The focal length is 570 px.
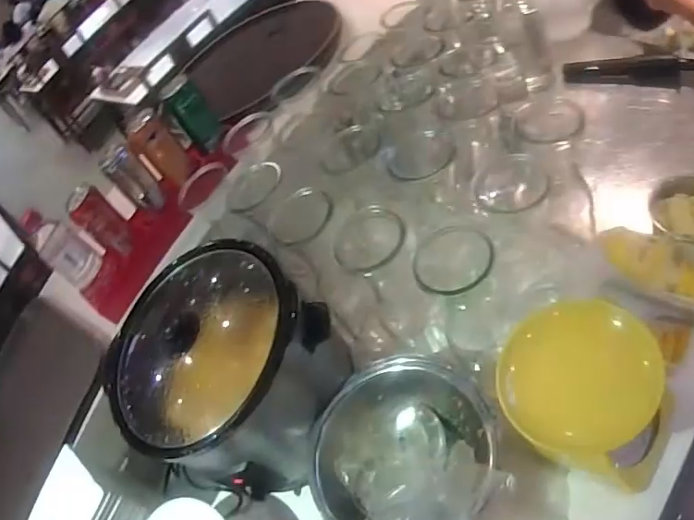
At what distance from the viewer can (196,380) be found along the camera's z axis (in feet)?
2.456

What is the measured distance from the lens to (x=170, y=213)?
909 mm

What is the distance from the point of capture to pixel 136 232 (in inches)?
34.53

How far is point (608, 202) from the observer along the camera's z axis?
2.747 ft

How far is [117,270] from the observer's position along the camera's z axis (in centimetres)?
83.8

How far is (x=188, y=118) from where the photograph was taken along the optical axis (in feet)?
2.809

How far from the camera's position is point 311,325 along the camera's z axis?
2.259 ft

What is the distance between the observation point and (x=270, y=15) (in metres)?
1.313

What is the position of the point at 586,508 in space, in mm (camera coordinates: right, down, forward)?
(273, 296, 581)

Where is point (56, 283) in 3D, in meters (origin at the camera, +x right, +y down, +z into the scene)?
(-0.528, 0.021, 0.919)

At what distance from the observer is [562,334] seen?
515 mm

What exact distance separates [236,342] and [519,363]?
0.414 metres

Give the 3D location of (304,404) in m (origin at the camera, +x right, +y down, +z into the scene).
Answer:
(-0.058, 0.177, 0.704)
